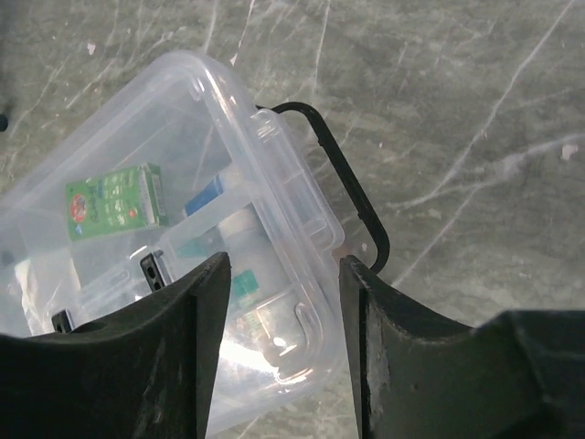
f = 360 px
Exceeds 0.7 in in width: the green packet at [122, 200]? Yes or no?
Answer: yes
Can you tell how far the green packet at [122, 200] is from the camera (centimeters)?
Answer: 18.5 cm
